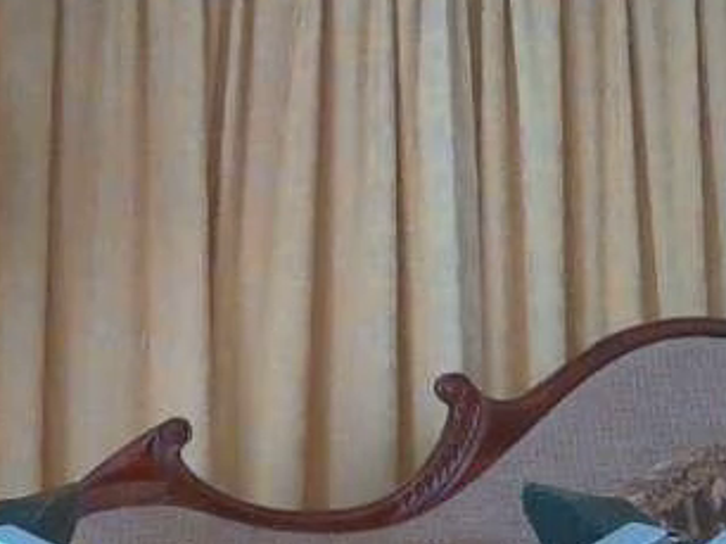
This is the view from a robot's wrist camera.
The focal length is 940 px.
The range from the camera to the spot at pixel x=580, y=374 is 194.6 centimeters.
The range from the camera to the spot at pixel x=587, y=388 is 194.4 centimeters.
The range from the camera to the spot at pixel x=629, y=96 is 262.2 centimeters.
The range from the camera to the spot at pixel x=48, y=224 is 225.2 centimeters.
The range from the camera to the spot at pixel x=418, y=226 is 242.8 centimeters.
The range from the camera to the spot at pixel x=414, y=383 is 240.1 centimeters.
